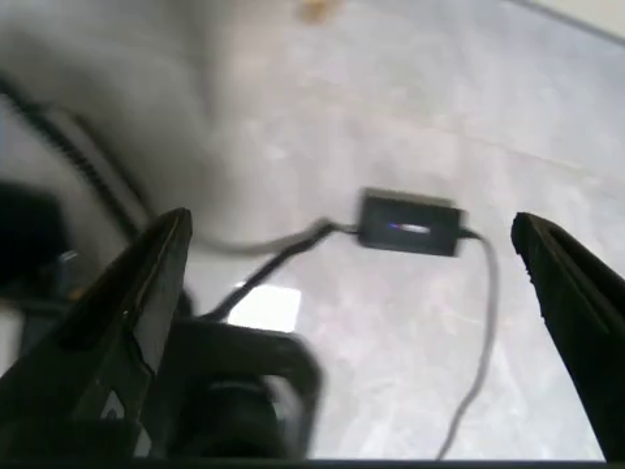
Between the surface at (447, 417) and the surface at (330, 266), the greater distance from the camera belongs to the surface at (447, 417).
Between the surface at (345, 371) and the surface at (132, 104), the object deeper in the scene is the surface at (345, 371).
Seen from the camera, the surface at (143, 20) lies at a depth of 70.8 cm.
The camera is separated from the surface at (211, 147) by 76.3 cm.
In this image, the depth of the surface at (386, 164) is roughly 83.6 cm.
